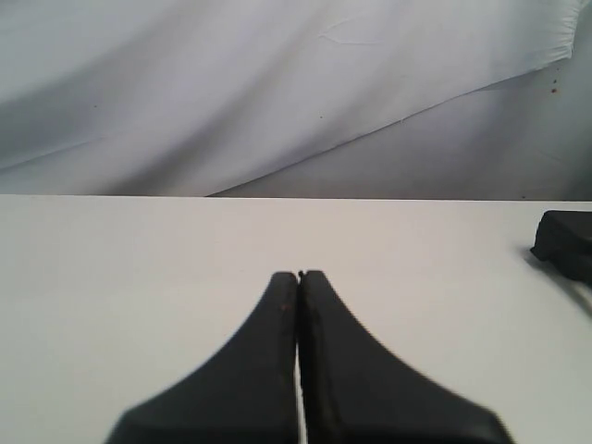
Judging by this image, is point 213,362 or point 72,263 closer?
point 213,362

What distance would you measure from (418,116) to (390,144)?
84 millimetres

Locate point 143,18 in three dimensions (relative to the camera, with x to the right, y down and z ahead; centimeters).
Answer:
(-26.4, -32.0, 80.4)

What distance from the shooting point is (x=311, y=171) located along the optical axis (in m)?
1.002

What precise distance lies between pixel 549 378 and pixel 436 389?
0.405 metres

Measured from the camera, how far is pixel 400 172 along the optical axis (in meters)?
1.048

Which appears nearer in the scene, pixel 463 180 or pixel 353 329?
pixel 353 329

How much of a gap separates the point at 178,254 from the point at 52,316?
151mm

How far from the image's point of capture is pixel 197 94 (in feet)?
2.873

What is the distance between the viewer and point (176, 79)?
85.6 centimetres

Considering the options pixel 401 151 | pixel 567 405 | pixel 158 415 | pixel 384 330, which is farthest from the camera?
pixel 401 151

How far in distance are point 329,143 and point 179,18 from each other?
1.250 feet

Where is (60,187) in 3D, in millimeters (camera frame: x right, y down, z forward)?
(-464, -29, 911)

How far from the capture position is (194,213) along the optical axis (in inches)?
25.80

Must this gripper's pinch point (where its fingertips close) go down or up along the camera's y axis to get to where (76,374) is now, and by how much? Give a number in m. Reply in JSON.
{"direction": "down", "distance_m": 0.108}

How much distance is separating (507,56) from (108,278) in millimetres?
886

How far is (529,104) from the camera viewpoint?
1.017m

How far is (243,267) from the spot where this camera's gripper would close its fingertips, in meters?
0.415

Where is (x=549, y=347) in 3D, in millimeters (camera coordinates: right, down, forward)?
(239, 136, 430)

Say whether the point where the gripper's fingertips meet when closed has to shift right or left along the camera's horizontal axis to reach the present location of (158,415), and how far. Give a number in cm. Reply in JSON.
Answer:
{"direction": "left", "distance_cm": 1.8}

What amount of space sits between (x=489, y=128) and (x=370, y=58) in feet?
1.090

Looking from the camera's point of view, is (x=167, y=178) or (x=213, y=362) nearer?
(x=213, y=362)

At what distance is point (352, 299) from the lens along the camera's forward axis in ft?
1.588

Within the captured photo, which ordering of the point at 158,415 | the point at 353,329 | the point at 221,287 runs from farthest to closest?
the point at 221,287, the point at 353,329, the point at 158,415

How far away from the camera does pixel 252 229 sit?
61.7cm

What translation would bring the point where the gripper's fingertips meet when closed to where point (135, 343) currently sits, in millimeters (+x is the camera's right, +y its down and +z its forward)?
(-143, 94, 288)

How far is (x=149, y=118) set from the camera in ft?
2.879
